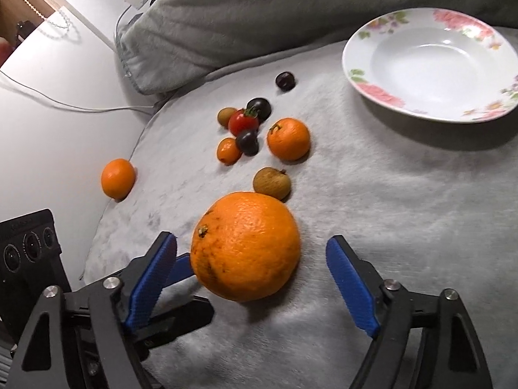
What does the big orange at (246, 246) measure across? Round it. Use a full sentence.
The breadth of the big orange at (246, 246) is about 3 inches.
